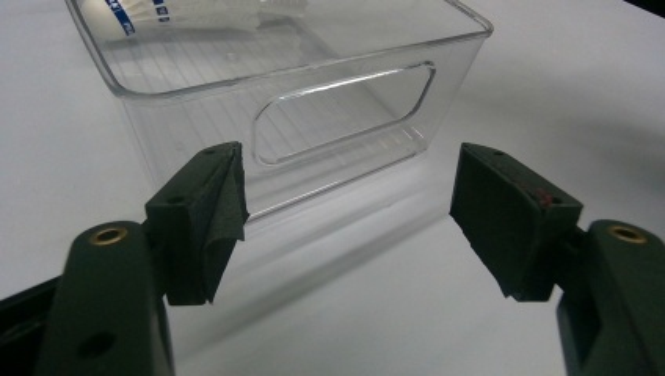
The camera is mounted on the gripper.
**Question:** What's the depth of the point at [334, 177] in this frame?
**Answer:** 18.8 centimetres

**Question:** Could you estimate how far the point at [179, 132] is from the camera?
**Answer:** 10.1 centimetres

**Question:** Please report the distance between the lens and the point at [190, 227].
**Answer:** 7.3 centimetres

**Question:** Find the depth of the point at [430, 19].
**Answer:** 18.7 centimetres

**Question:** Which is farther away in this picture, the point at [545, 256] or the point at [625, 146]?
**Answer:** the point at [625, 146]

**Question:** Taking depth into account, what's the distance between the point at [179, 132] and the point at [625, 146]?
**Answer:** 31.3 centimetres

